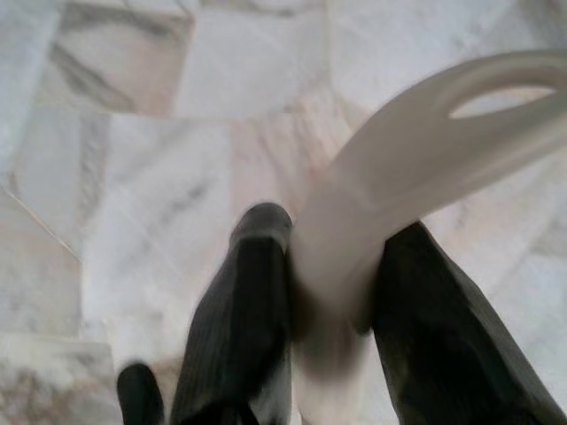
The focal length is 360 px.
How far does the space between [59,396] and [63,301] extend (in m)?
0.172

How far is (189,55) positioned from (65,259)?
494 millimetres

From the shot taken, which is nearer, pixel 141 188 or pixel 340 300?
pixel 340 300

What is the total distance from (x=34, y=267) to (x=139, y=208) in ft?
0.801

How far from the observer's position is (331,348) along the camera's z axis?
0.251ft

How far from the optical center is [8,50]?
84.2 cm

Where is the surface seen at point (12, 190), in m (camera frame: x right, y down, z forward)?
(-0.563, -0.029, 0.734)

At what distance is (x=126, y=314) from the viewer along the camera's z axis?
2.186 ft

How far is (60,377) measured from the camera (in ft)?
2.155

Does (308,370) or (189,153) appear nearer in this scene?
(308,370)

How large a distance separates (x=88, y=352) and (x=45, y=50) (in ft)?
2.282

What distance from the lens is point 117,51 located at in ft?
2.640

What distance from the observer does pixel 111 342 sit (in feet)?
2.162

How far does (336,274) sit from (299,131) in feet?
2.114

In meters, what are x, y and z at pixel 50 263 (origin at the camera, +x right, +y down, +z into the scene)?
(-0.462, 0.116, 0.697)

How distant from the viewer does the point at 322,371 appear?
82 mm

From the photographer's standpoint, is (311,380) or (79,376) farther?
(79,376)

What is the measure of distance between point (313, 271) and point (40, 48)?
1.036 meters

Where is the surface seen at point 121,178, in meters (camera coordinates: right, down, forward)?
(-0.323, -0.054, 0.707)

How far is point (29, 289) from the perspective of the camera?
0.696m

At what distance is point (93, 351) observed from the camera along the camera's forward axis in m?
0.659
